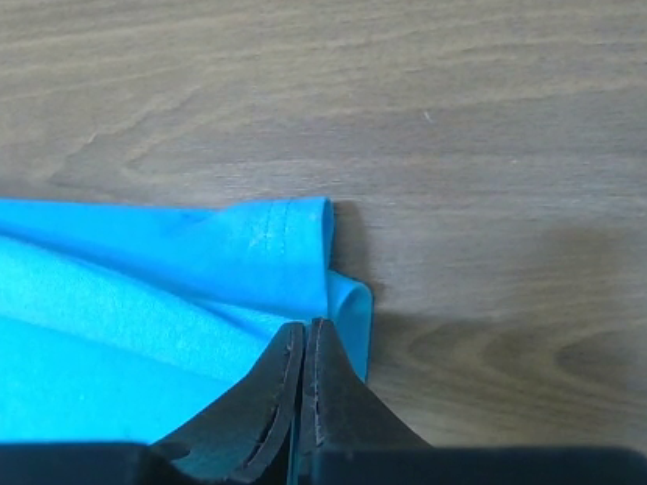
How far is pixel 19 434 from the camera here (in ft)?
0.83

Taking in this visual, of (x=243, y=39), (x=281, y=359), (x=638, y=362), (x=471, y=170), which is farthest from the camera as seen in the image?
(x=243, y=39)

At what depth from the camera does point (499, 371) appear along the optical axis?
0.611ft

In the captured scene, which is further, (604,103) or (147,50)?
(147,50)

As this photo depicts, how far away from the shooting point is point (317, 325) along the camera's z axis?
0.14 m

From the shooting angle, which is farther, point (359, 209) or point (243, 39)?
point (243, 39)

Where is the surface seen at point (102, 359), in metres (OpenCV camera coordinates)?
(-0.087, 0.046, 0.240)

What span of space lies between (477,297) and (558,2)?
94mm

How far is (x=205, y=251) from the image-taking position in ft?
0.73

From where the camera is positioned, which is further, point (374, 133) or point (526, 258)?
point (374, 133)

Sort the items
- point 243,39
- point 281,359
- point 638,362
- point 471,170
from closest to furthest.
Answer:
point 281,359
point 638,362
point 471,170
point 243,39

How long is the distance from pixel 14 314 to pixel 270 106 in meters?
0.14

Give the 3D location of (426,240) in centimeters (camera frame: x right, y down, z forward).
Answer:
(3.3, 0.0, 19.8)

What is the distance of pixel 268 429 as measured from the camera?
8.3cm

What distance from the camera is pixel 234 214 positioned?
0.22m

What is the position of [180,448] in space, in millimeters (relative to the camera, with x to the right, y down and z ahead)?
(-18, 25, 75)

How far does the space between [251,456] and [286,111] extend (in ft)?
0.54

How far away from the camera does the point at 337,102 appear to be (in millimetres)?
213

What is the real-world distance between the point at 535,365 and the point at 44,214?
7.78 inches

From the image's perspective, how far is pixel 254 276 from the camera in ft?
0.70

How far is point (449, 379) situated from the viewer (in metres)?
0.19

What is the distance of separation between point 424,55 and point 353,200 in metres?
0.05
